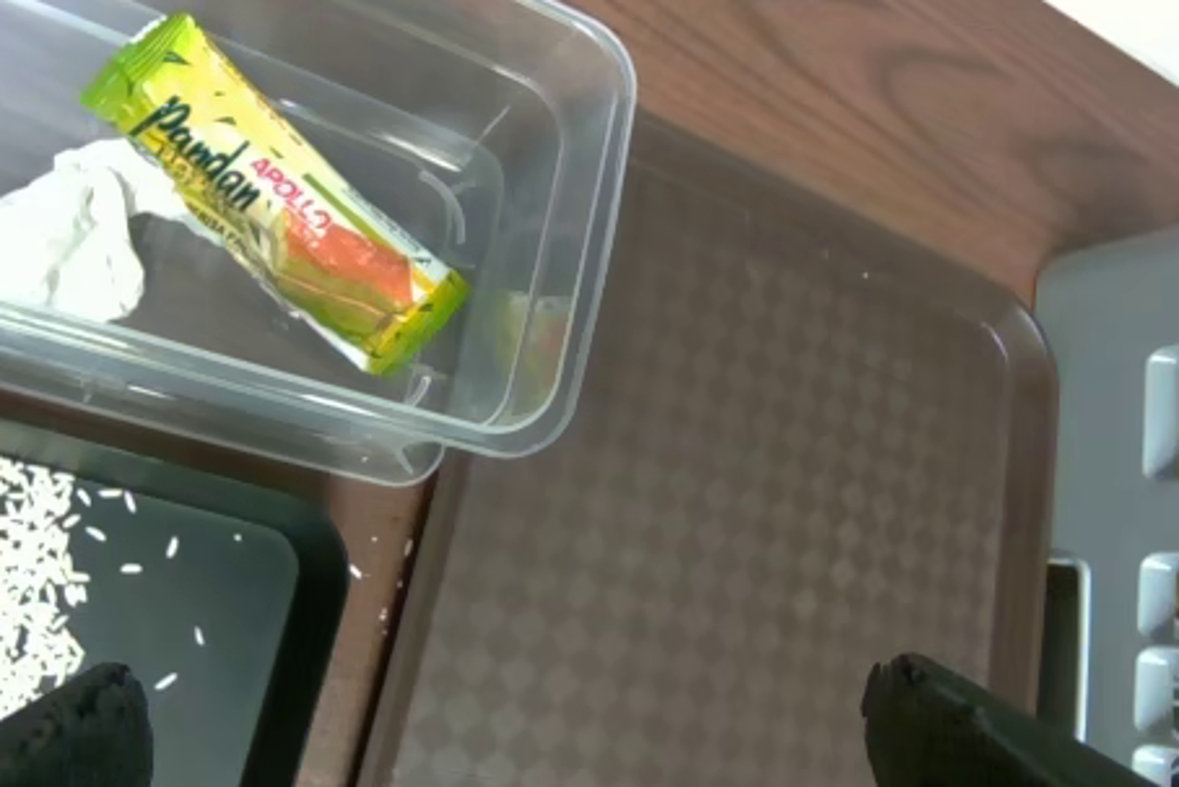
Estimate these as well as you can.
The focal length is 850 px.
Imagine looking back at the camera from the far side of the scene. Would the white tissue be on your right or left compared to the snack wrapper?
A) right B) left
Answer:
A
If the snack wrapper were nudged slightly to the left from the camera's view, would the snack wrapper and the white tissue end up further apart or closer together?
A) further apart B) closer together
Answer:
B
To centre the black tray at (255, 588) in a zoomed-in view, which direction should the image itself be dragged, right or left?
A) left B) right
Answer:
B
